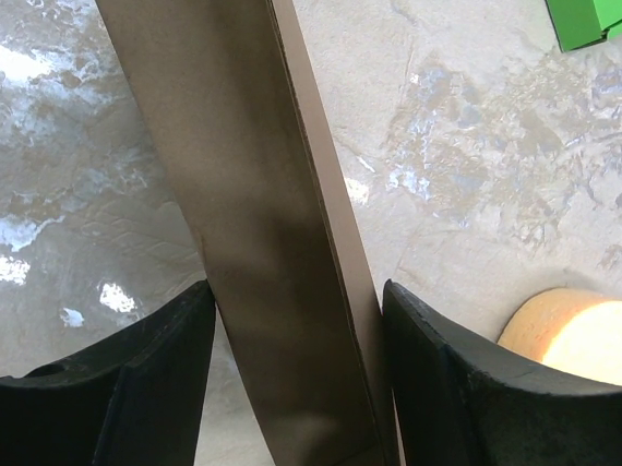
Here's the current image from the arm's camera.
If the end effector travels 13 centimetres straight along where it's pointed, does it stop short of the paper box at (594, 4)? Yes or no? Yes.
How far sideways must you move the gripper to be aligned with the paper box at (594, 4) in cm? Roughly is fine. 17 centimetres right.
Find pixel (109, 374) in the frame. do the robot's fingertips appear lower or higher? Higher.
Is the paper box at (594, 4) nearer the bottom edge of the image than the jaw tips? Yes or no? No.
